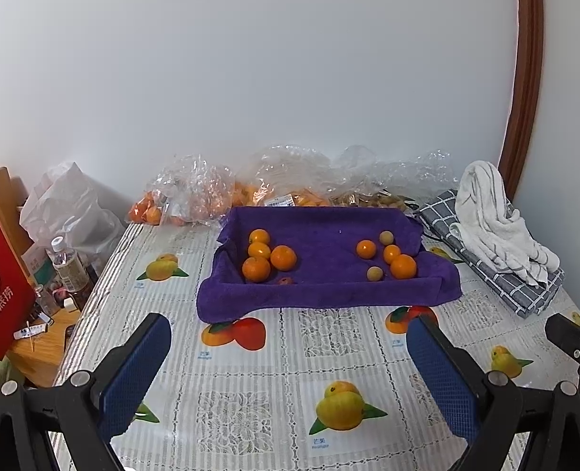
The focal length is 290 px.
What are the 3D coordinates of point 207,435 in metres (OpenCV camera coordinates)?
(-0.084, 0.204, 0.239)

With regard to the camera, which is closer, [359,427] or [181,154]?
[359,427]

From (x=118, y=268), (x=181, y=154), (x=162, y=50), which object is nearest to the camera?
(x=118, y=268)

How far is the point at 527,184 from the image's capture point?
1.957 feet

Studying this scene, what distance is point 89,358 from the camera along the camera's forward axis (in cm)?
29.1

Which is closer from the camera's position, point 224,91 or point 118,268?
point 118,268

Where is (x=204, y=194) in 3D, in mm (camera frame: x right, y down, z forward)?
(-166, -78, 543)

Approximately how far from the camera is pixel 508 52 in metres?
0.484

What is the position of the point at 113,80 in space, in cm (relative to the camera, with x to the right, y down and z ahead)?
(-39.1, -34.2, 49.4)

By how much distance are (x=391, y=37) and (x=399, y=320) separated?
55.7 centimetres

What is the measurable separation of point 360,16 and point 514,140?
520mm

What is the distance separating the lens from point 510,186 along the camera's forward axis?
2.146ft

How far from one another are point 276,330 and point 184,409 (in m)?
0.156

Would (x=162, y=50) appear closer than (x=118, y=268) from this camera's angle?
No

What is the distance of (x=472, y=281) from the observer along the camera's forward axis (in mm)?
436

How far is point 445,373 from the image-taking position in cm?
7.6

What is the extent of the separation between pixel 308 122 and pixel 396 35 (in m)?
0.285

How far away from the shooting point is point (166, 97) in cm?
53.5

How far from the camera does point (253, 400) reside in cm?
27.9

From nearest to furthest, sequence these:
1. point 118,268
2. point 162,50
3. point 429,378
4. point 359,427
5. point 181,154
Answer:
point 429,378, point 359,427, point 118,268, point 162,50, point 181,154

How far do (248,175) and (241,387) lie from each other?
0.411 metres

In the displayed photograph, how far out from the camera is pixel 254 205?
0.561 m

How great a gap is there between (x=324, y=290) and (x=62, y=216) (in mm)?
548
